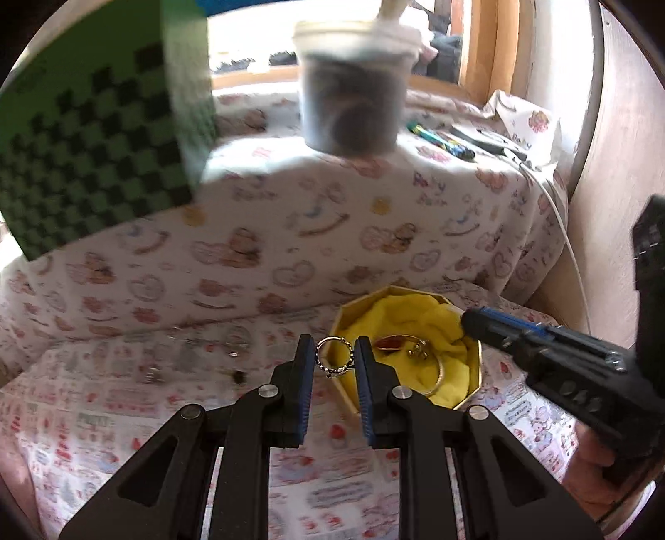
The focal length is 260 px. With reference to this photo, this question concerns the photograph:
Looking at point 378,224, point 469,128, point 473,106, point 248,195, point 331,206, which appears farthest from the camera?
point 473,106

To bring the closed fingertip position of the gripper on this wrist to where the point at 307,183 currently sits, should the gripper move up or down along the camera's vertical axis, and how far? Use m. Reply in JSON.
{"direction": "up", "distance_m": 0.096}

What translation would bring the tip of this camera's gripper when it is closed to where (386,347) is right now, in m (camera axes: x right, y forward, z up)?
(0.047, 0.075, -0.024)

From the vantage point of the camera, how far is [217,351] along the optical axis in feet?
0.70

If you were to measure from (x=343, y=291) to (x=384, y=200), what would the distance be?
103 mm

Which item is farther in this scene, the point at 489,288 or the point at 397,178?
the point at 489,288

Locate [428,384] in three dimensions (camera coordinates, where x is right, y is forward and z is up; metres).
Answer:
(0.077, 0.176, -0.084)

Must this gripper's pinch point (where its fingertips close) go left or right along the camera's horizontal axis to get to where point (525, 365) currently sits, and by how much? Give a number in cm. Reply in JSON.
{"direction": "right", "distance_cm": 8.8}

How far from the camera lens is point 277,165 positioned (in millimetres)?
149

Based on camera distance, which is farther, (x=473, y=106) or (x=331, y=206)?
(x=473, y=106)

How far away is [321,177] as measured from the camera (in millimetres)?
158

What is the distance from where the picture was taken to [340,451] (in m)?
0.16

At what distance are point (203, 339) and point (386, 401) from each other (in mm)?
203

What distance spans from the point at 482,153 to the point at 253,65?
10.30 inches

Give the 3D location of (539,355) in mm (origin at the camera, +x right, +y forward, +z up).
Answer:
(89, 78, -33)

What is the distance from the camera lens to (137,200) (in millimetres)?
108

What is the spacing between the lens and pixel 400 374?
187 millimetres

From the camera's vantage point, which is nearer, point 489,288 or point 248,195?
point 248,195

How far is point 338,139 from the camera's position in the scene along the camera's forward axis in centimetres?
16.1

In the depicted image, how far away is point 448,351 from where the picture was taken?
7.62 inches

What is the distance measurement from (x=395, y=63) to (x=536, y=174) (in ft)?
0.70

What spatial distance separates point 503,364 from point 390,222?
0.18 m

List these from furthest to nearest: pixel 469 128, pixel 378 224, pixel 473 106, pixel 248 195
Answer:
pixel 473 106 > pixel 469 128 > pixel 378 224 > pixel 248 195

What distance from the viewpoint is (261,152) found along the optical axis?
0.539ft

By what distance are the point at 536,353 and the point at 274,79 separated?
321 millimetres

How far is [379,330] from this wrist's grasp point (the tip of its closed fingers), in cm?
9.3

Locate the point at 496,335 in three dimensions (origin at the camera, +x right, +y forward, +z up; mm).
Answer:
(97, 123, -34)
